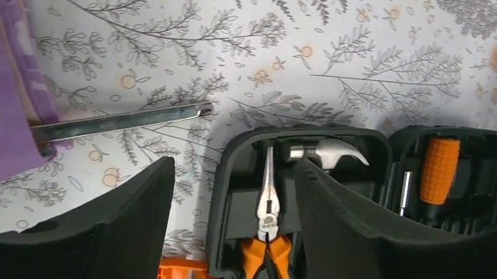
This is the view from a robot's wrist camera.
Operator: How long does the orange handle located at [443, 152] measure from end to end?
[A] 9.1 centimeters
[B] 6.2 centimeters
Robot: [B]
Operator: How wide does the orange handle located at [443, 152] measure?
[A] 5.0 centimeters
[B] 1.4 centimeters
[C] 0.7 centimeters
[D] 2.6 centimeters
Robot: [D]
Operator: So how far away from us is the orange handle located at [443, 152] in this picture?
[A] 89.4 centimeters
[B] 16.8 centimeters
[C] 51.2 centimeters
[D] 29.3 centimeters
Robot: [D]
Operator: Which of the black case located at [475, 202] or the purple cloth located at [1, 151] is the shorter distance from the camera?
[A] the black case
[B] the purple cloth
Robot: [B]
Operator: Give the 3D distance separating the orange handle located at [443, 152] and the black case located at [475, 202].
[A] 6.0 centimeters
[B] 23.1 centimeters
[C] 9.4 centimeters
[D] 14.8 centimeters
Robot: [C]
